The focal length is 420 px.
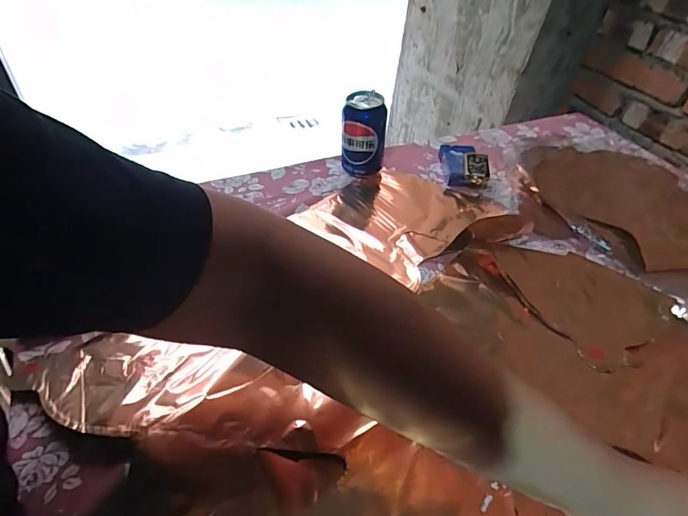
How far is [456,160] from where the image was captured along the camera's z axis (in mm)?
681

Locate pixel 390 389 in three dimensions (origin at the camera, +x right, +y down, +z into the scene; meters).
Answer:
(0.031, 0.085, 0.274)

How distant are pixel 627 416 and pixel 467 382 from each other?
25.4cm

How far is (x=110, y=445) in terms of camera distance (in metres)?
0.34

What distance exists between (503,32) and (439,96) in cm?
27.5

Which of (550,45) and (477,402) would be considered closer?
(477,402)

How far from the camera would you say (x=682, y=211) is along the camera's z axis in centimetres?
62.0

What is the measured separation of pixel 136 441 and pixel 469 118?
97.8cm

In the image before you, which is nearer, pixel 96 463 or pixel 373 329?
pixel 373 329

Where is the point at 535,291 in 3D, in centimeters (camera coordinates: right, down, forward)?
(22.6, 3.9, 49.7)

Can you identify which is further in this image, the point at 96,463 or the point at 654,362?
the point at 654,362

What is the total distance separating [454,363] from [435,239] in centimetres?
31.8

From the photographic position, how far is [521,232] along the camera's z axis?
55.9 cm

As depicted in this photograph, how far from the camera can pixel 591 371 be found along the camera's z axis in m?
0.43

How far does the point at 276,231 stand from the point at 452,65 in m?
0.96

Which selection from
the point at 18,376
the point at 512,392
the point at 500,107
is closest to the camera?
the point at 512,392

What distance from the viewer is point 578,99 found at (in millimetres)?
913

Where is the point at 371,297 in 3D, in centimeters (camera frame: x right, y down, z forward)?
(1.8, 2.6, 27.5)

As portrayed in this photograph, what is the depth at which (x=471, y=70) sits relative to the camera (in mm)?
985

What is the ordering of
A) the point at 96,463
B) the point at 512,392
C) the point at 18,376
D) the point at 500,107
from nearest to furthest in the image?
the point at 512,392 → the point at 96,463 → the point at 18,376 → the point at 500,107

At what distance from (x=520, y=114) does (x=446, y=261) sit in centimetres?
59.2

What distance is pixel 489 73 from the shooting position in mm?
938

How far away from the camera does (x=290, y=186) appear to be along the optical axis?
624 mm
